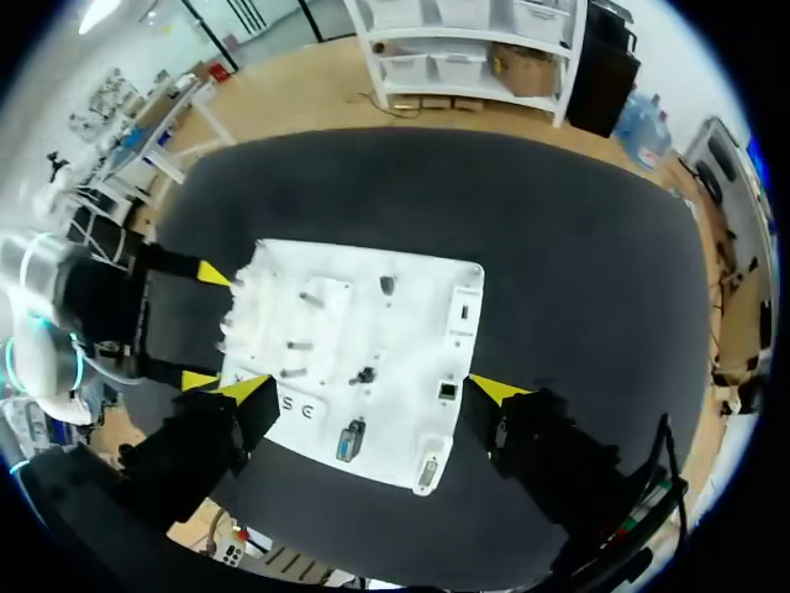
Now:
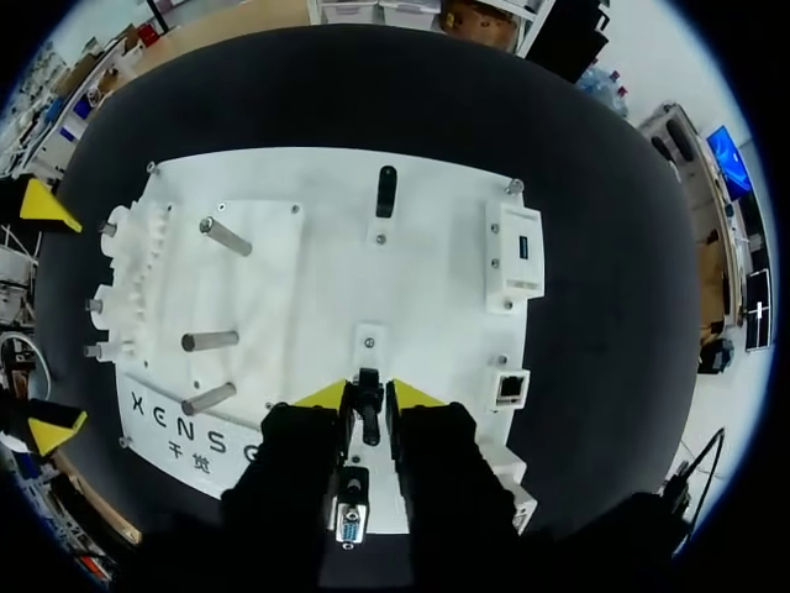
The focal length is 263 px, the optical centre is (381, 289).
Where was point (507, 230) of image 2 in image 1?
[455, 302]
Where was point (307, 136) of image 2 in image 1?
[355, 237]
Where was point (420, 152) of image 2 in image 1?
[419, 249]
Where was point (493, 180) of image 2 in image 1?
[461, 267]
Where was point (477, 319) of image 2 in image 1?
[436, 350]
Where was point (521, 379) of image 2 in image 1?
[455, 386]
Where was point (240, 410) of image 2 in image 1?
[307, 385]
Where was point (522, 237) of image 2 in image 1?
[465, 306]
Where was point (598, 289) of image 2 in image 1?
[542, 337]
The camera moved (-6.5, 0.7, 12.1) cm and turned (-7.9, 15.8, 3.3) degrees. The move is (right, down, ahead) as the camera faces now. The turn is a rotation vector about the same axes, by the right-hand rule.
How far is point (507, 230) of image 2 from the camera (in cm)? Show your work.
Match in image 1: (455, 302)
Lens distortion: too large to triangulate
Depth ≈ 12.0 cm
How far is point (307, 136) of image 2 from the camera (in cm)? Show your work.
Match in image 1: (355, 237)
Lens distortion: too large to triangulate
Depth ≈ 15.2 cm
